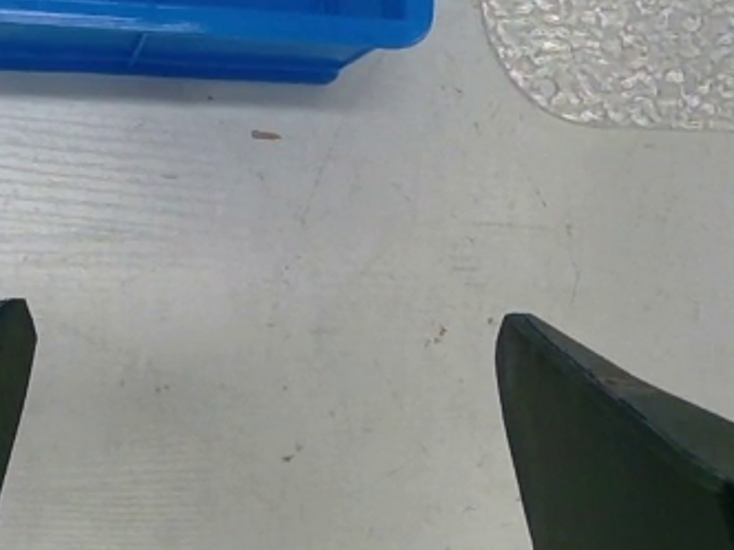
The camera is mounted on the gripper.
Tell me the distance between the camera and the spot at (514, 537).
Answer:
39.6cm
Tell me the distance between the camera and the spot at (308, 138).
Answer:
36.0cm
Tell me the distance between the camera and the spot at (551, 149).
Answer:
40.1cm
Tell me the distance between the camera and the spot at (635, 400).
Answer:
10.5cm
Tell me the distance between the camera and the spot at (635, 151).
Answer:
41.6cm
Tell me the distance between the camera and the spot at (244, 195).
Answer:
35.0cm
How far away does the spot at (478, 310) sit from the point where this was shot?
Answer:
38.8cm
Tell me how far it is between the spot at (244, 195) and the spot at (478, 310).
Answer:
11.6cm
